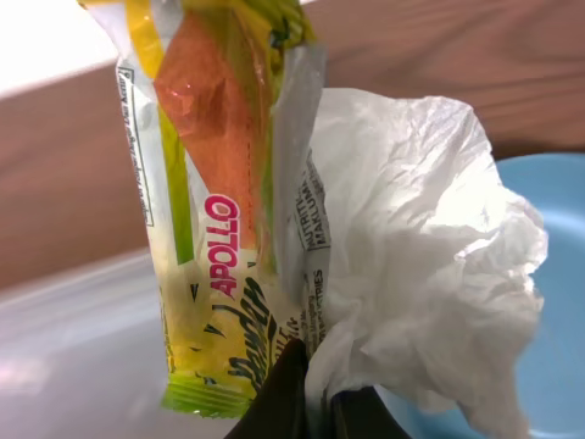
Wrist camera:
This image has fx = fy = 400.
Depth of pixel (67, 90) from the viewer? -> about 36.3cm
Checking: how far is pixel (557, 271) from my camera right now? -> about 24.7cm
Give an estimate of the distance between pixel (557, 271) and pixel (556, 89). -> about 13.8cm
